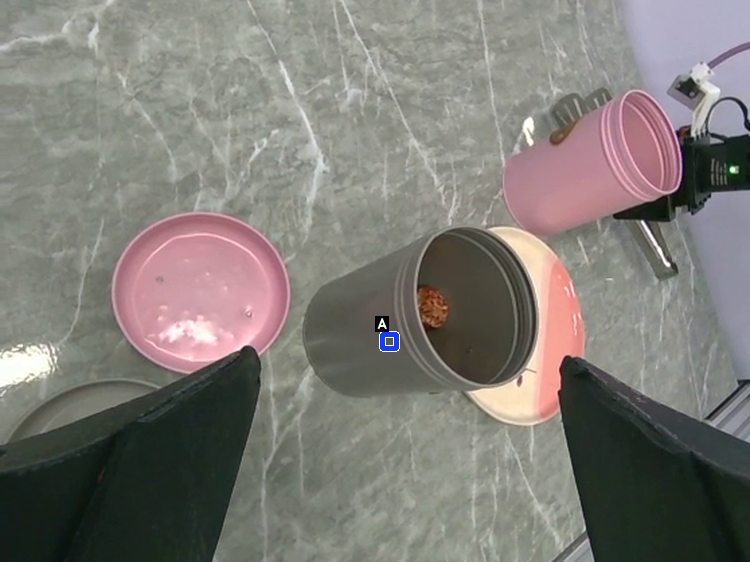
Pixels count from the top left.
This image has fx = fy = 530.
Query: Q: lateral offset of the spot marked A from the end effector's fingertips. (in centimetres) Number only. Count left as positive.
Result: 2.0
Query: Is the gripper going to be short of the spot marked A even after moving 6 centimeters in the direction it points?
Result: Yes
